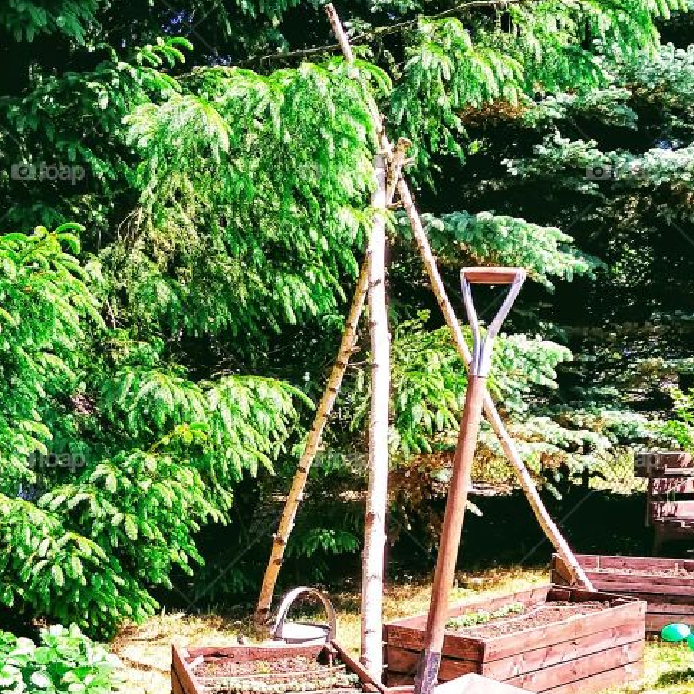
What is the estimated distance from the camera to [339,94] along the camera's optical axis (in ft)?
19.8

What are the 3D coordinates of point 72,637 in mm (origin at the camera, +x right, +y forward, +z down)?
(-1014, 3788, 1071)

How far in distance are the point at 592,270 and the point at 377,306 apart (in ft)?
13.1

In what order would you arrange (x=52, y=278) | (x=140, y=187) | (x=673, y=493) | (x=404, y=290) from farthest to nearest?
(x=404, y=290) → (x=673, y=493) → (x=140, y=187) → (x=52, y=278)

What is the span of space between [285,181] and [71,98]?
1444 millimetres

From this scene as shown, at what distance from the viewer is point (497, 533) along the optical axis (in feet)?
32.3

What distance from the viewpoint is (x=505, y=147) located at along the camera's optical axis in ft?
31.5

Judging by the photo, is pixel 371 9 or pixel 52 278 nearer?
pixel 52 278

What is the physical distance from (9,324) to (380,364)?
1890 millimetres

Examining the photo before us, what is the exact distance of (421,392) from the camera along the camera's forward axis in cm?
709

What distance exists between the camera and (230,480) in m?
6.90

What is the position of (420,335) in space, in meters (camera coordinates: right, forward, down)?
(0.52, 7.55, -0.07)

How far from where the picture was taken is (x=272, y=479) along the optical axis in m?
7.76

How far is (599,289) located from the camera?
1013 cm

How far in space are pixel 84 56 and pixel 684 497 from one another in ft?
17.2

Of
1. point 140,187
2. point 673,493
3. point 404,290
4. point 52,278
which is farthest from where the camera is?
point 404,290

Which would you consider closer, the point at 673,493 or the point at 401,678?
the point at 401,678

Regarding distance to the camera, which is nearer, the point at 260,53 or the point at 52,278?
the point at 52,278

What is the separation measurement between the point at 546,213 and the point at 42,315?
226 inches

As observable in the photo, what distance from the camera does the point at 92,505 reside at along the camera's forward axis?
18.5ft

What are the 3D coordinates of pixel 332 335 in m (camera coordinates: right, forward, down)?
(-0.11, 8.10, -0.08)

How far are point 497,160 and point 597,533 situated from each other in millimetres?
3626

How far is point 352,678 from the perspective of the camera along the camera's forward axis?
450 cm
